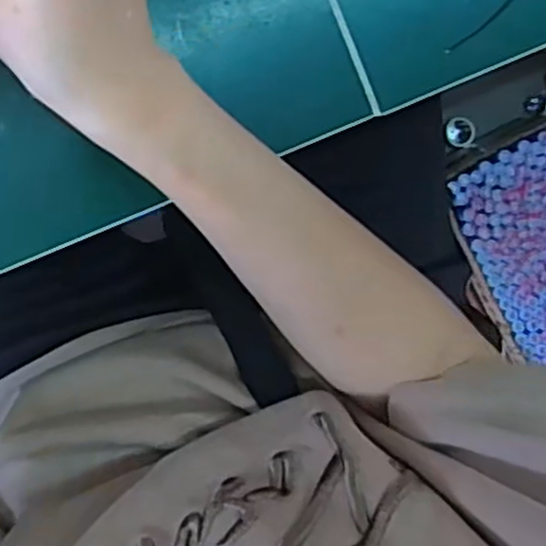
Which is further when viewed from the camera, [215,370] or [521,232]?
[521,232]

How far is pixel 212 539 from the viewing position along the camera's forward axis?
0.918 feet

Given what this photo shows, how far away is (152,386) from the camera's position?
407 mm

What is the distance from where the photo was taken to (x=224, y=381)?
40.4 cm

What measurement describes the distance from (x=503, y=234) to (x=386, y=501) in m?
0.82

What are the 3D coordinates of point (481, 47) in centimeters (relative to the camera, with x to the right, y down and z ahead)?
(10.3, -11.4, 36.5)

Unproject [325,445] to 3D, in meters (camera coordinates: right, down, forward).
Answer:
(0.019, 0.067, 0.316)

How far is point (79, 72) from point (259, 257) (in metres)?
0.12

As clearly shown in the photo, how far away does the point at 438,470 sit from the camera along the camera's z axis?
0.30 meters

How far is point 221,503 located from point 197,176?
0.411ft

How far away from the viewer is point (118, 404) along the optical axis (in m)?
0.40

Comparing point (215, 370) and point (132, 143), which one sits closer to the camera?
point (132, 143)

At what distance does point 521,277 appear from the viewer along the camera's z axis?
1063 millimetres

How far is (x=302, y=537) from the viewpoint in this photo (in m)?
0.27

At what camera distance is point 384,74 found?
35.1 cm

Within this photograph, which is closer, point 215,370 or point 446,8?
point 446,8

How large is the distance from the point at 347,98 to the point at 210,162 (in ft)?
0.31

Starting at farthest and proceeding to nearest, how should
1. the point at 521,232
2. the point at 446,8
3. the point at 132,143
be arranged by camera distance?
the point at 521,232
the point at 446,8
the point at 132,143

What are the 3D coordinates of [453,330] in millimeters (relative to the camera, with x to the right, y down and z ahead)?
(81, 24, 358)

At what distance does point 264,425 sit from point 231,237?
92 mm

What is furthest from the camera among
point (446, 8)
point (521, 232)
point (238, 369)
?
point (521, 232)

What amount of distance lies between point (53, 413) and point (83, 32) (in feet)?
0.79

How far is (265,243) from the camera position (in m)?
0.31
